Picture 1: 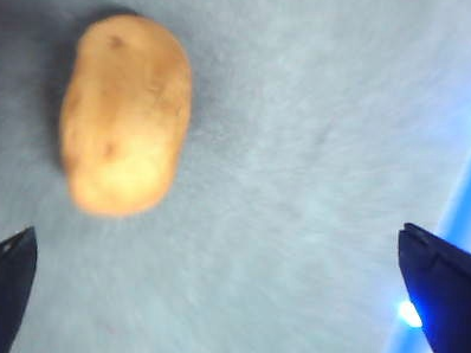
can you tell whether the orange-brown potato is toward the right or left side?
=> left
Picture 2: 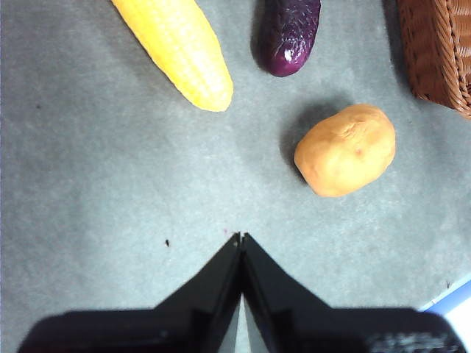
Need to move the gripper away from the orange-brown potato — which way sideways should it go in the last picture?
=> left
